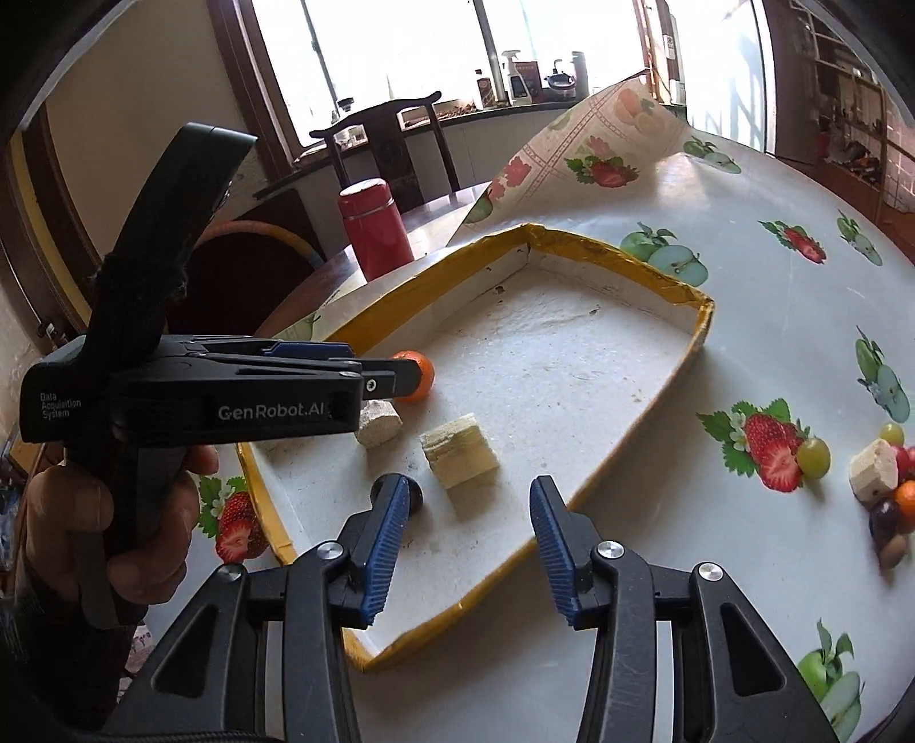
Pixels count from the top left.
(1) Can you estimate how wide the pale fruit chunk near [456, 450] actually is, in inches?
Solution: around 1.2in
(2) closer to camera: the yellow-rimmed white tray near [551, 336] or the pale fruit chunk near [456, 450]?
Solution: the pale fruit chunk
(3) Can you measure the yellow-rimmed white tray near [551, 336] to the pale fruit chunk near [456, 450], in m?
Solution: around 0.127m
